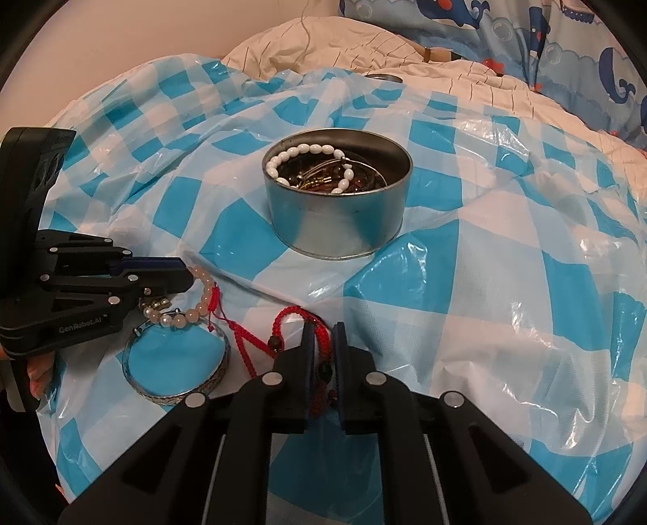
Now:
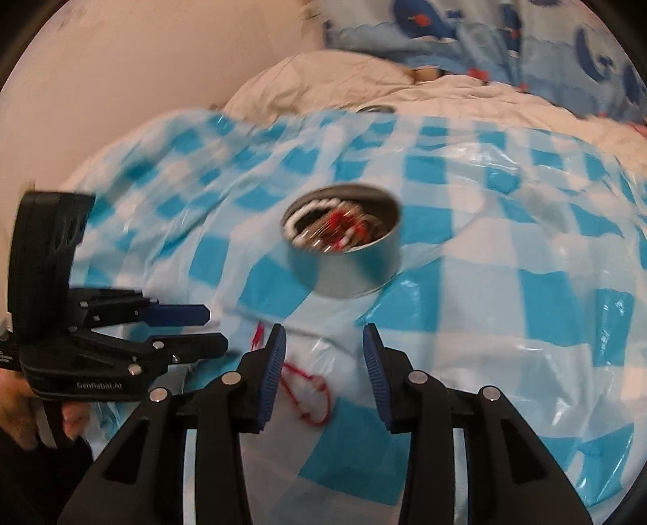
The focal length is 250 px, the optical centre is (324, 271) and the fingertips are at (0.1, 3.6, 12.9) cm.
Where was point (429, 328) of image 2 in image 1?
[436, 307]
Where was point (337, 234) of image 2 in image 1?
[329, 183]
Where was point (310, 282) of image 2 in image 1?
[289, 236]
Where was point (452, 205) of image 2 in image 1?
[461, 175]
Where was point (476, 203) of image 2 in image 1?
[487, 178]
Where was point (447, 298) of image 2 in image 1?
[461, 272]
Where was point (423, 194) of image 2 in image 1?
[430, 159]
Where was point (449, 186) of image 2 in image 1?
[458, 156]
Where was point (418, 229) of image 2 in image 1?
[422, 193]
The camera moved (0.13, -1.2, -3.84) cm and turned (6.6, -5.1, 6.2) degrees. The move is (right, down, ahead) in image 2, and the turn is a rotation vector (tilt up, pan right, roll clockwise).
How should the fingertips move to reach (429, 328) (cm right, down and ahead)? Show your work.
In image 1: (436, 307)
Lens distortion: small
Without the rotation = (436, 307) rotated by (-6.6, 5.1, -6.2) degrees = (472, 325)
Shift in x = 472 − 429 = 43 px
Pixels from centre = 472 − 324 = 148 px
Depth = (focal length × move right − pixels from centre × move ahead) / shift = (250 × 0.13 − 148 × (-3.84)) / 43 = (32.5 − (-568.32)) / 43 = 600.82 / 43 = 14.0 cm
Right of the camera ≈ 6.4 cm
Down from the camera ≈ 3.5 cm
Offset = (right, down, depth) − fingertips = (6.4, 3.5, 14.0) − (0.1, 3.6, 12.9) = (6.3, -0.1, 1.1) cm
Between the fingers? no
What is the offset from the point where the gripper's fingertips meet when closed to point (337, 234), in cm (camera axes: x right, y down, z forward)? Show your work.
In image 1: (329, 183)
Lens distortion: too large to triangulate
Depth ≈ 19.6 cm
Right of the camera = (x − centre x) × depth / focal length = (337 − 324) × 19.6 / 250 = 1.0 cm
Down from the camera = (y − centre y) × depth / focal length = (234 − 271) × 19.6 / 250 = -2.9 cm
Offset = (right, down, depth) − fingertips = (1.0, -2.9, 19.6) − (0.1, 3.6, 12.9) = (0.9, -6.5, 6.7) cm
Between the fingers? no
